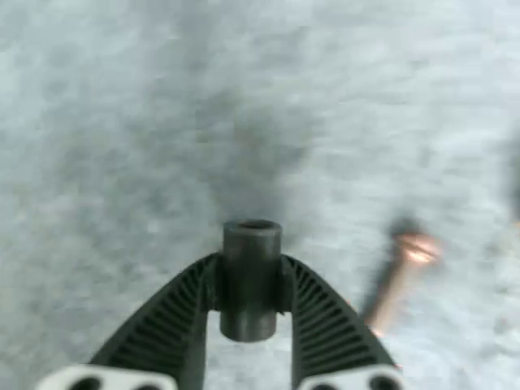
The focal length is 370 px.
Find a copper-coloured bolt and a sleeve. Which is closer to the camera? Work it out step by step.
Copper-coloured bolt: at (402, 280), depth ~ 16.2 cm
Sleeve: at (253, 248), depth ~ 11.4 cm
Comparison: 11.4 < 16.2
Closer: sleeve
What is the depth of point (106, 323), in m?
0.151
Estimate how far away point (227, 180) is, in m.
0.163
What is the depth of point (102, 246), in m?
0.155
